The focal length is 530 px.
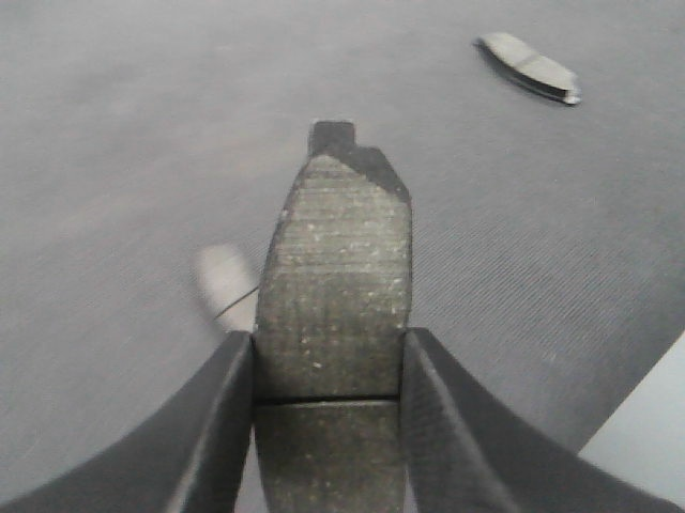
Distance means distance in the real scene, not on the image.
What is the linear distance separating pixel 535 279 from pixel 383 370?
289mm

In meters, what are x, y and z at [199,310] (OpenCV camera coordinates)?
(-0.091, 0.055, 0.372)

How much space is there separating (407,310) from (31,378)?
328 millimetres

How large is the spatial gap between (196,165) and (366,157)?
0.355 m

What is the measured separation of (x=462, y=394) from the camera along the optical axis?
0.088m

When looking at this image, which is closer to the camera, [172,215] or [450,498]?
[450,498]

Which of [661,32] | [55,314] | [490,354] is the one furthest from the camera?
[661,32]

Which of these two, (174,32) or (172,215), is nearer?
(172,215)

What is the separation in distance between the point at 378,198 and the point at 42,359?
33.1 centimetres

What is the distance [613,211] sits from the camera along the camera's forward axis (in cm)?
39.8

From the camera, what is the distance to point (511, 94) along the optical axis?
1.559 feet

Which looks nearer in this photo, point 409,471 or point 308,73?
point 409,471

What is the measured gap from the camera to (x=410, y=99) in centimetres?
48.0

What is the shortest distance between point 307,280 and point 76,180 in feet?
1.318

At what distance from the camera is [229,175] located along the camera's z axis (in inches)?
17.43

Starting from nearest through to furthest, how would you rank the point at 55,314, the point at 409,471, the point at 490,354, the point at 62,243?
the point at 409,471 → the point at 490,354 → the point at 55,314 → the point at 62,243

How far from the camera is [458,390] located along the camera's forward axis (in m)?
0.089

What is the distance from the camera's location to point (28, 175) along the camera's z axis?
18.02 inches

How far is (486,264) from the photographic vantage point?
37.9 centimetres

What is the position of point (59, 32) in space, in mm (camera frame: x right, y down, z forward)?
(-296, -221, 584)

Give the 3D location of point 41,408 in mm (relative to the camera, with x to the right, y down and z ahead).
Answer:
(-183, 112, 339)

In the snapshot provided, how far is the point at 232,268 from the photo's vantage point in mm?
376

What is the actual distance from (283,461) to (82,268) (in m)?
0.332
